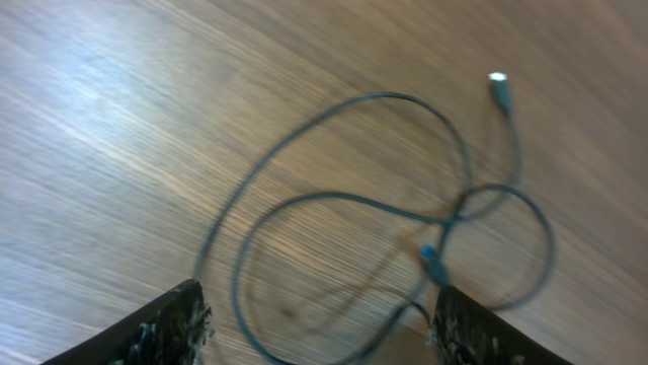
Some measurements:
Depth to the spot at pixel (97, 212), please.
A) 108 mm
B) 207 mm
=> B
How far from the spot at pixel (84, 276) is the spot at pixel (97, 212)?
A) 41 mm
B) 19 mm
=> A
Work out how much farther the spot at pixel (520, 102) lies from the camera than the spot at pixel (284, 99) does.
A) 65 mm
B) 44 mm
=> A
